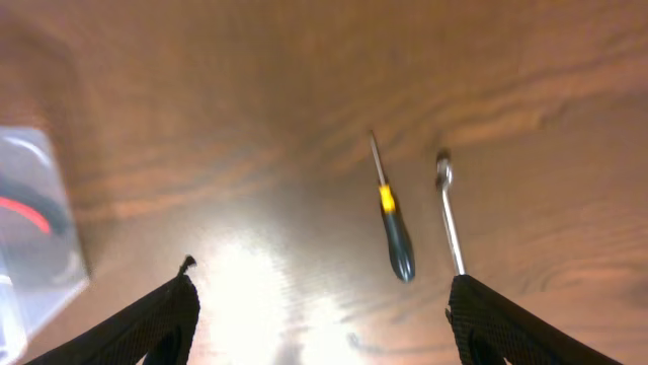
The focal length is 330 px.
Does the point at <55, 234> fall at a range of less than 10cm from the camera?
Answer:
no
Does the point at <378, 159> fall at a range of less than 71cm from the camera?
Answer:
yes
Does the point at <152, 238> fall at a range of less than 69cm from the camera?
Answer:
yes
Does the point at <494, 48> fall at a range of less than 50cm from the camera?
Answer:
yes
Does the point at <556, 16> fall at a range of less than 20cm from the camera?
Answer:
no
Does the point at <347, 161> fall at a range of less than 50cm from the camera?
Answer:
yes
